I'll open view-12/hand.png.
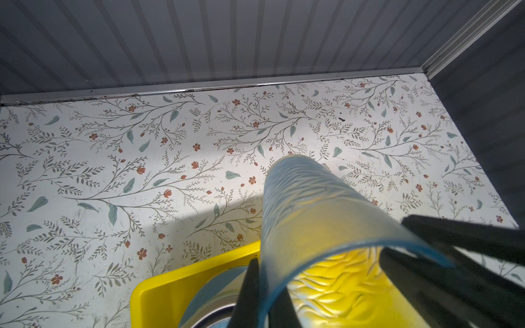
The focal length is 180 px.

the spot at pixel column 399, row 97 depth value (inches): 21.1
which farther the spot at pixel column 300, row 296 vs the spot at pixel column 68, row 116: spot at pixel column 68, row 116
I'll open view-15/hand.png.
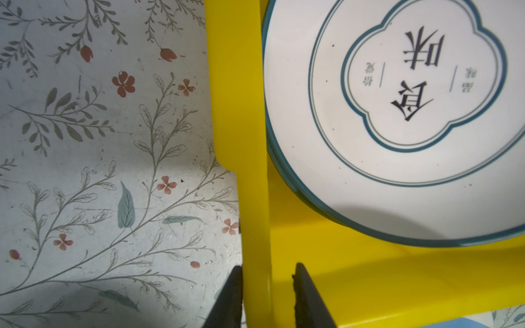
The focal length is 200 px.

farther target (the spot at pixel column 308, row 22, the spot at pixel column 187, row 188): spot at pixel column 187, row 188
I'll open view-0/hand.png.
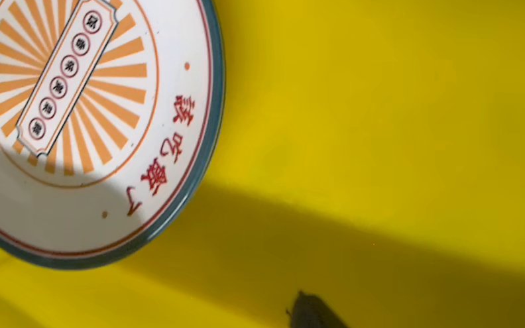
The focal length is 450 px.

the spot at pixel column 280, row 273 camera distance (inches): 9.9
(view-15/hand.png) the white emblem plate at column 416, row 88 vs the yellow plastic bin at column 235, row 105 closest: yellow plastic bin
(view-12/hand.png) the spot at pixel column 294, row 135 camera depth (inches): 17.7
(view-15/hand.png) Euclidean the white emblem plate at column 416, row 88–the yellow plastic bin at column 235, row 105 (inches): 4.9
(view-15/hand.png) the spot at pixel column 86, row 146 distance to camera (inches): 6.2
